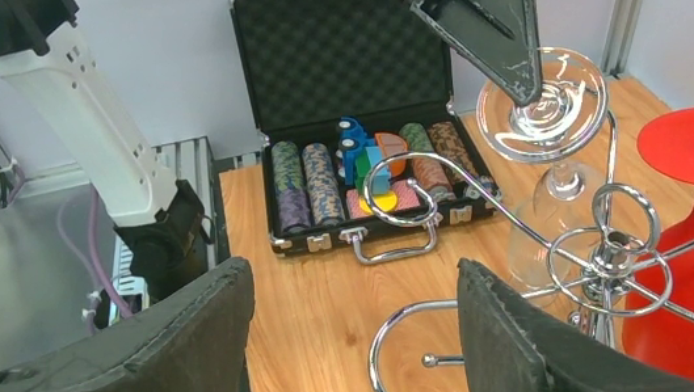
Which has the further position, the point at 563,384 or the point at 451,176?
the point at 451,176

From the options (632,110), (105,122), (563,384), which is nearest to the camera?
(563,384)

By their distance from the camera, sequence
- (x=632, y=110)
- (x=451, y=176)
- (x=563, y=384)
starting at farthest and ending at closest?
(x=632, y=110)
(x=451, y=176)
(x=563, y=384)

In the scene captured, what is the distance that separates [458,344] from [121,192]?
37.6 centimetres

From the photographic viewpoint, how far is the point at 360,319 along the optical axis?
637mm

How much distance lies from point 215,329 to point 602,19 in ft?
3.296

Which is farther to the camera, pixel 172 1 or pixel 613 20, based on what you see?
pixel 613 20

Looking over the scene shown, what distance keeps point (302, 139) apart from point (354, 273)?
0.806ft

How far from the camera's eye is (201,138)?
922 millimetres

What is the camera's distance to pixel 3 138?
2.762 feet

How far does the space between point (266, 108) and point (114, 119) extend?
337 mm

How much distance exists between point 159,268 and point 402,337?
269mm

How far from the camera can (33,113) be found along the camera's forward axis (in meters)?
0.826

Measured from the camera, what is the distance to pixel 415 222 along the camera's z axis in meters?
0.685

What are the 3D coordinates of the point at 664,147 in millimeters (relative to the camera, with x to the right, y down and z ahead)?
(174, -26, 298)

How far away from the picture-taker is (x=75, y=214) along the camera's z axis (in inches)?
32.12

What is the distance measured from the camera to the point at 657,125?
1.031 feet

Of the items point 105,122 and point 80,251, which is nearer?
point 105,122

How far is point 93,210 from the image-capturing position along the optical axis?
2.627ft

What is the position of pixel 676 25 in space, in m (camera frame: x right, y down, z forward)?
(0.507, -0.262, 0.838)

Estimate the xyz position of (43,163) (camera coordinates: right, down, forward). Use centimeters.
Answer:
(-46.0, -4.9, 87.9)

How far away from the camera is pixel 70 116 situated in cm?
49.0

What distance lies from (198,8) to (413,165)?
368mm
